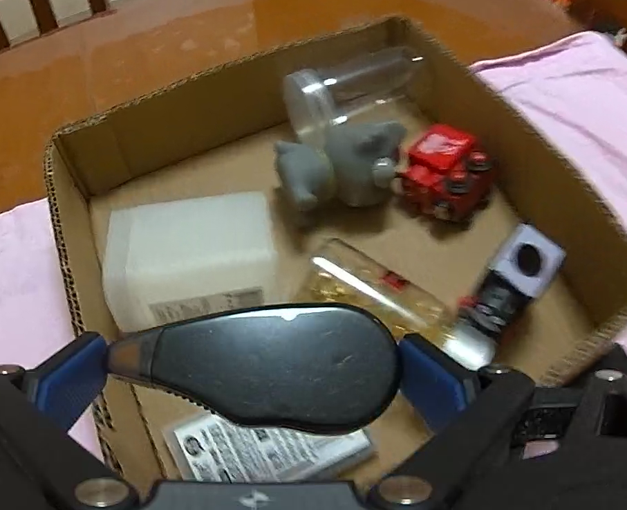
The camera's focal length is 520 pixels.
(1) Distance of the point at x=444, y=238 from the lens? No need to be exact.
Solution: About 29 cm.
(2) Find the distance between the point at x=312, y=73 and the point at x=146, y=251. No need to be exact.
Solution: About 15 cm.
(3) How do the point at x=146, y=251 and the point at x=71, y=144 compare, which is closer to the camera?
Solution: The point at x=146, y=251.
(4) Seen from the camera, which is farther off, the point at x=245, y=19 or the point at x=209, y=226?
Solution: The point at x=245, y=19.
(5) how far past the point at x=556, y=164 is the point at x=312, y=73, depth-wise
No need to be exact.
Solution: About 5 cm.
